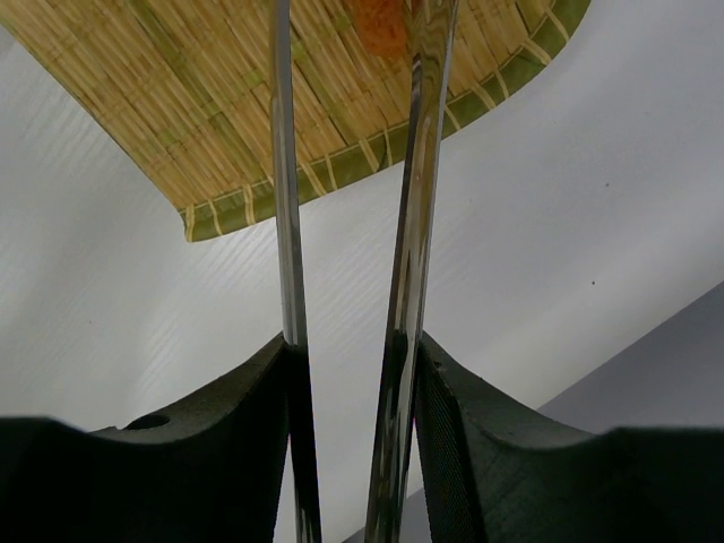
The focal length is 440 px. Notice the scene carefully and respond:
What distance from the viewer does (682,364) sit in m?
0.32

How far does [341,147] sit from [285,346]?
10.6cm

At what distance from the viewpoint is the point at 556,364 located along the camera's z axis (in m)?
0.32

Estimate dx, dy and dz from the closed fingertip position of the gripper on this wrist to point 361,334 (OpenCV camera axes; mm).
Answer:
(3, 18, 137)

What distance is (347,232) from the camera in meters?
0.25

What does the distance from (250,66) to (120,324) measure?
169mm

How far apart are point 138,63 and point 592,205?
0.24m

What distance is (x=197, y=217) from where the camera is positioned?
0.20 metres

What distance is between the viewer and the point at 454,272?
269 mm

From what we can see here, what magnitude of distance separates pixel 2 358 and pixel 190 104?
20.5cm

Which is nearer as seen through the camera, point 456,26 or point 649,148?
point 456,26

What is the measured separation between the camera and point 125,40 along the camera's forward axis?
16.8 cm

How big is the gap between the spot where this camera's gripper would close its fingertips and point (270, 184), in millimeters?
85

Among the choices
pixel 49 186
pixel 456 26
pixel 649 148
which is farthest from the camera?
pixel 649 148

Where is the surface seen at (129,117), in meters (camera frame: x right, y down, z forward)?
(-0.095, -0.065, 0.180)

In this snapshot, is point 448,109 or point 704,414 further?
point 704,414

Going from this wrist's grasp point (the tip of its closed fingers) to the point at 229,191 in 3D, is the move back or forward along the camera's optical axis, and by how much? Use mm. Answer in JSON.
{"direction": "forward", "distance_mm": 48}

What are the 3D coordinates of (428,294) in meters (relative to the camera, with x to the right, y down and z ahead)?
(0.041, 0.012, 0.276)

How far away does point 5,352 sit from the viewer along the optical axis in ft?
0.86

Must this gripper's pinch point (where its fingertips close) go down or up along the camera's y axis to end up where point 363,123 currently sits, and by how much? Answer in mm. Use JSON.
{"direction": "up", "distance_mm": 86}

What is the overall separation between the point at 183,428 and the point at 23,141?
204 millimetres

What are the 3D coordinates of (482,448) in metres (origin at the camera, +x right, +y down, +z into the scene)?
(0.017, 0.024, 0.061)

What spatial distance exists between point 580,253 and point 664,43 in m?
0.12

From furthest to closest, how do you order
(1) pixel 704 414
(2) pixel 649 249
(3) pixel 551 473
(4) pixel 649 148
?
1. (1) pixel 704 414
2. (2) pixel 649 249
3. (4) pixel 649 148
4. (3) pixel 551 473

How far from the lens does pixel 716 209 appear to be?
26.9 cm

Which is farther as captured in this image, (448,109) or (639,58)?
(639,58)

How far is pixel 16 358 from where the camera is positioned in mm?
265
